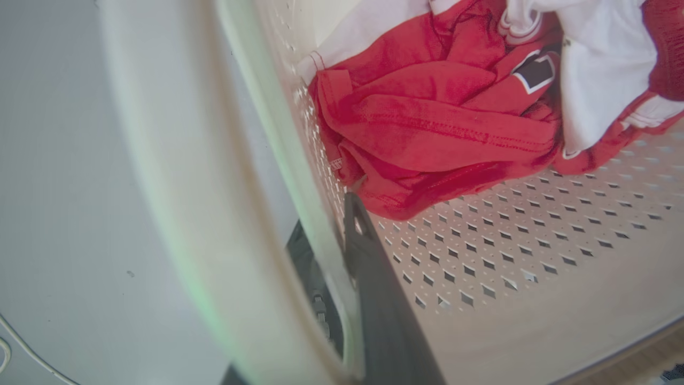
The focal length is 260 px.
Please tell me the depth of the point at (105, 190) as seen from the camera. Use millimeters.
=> 397mm.
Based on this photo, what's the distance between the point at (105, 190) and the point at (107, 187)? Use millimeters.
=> 7mm.
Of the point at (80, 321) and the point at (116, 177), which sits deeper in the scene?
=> The point at (80, 321).
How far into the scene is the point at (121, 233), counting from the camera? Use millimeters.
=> 423mm.
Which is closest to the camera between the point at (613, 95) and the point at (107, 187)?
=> The point at (613, 95).
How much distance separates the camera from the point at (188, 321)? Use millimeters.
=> 484mm.
